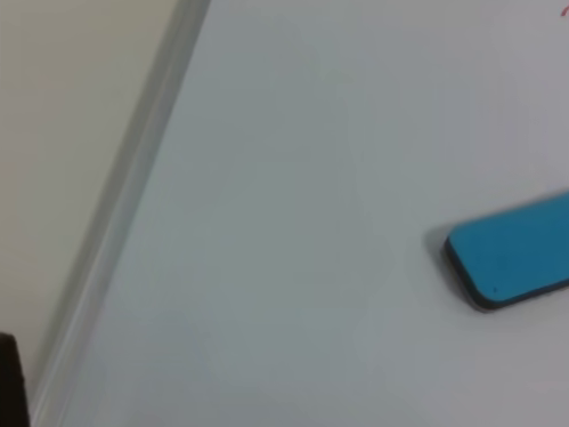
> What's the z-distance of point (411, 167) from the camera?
Approximately 0.440 meters.
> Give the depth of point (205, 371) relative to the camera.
Approximately 0.363 meters.
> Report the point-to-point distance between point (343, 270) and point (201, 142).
Approximately 0.126 meters.
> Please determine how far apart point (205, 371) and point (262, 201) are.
Approximately 0.113 meters.
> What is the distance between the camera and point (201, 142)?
Approximately 0.446 meters.
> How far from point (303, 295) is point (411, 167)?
Approximately 0.112 meters.
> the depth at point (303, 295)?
Approximately 0.393 meters.
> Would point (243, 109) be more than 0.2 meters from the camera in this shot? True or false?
True.
